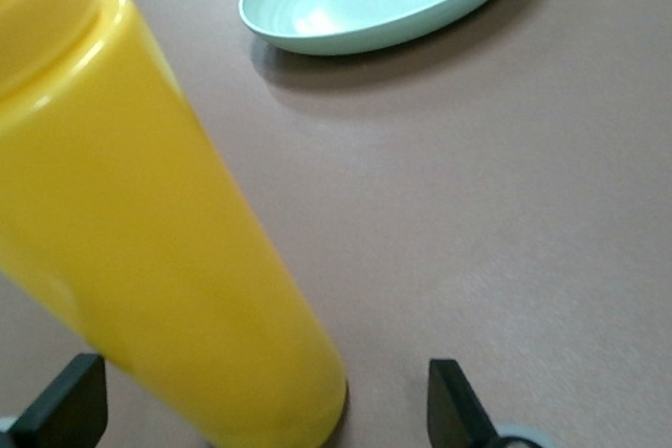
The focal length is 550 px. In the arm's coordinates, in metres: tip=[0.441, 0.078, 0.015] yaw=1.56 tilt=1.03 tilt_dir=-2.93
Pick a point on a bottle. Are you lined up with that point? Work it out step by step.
Bottle: pixel (92, 226)
Where the gripper would land, going straight down: (297, 400)
Offset right in the image ≈ 0.010 m, ignoring height (the point only appears left of the landing spot because of the viewpoint)
Offset up in the image ≈ -0.027 m, ignoring height (the point only appears above the landing spot because of the viewpoint)
Image right, in the arm's axes = (cos(yaw), sin(yaw)) = (cos(1.56), sin(1.56)) = (0.011, 1.000)
Image up, in the arm's axes = (-sin(yaw), cos(yaw)) = (-1.000, 0.011)
Move = offset right × image right + offset up × image up = 0.010 × (0.011, 1.000) + (-0.027) × (-1.000, 0.011) = (0.027, 0.010) m
Goal = tip + move = (0.441, 0.078) + (0.027, 0.010) = (0.468, 0.088) m
Distance to move = √(0.027² + 0.010²) = 0.029 m
Lined up (within 0.02 m)? 0.029 ≥ 0.02, so no
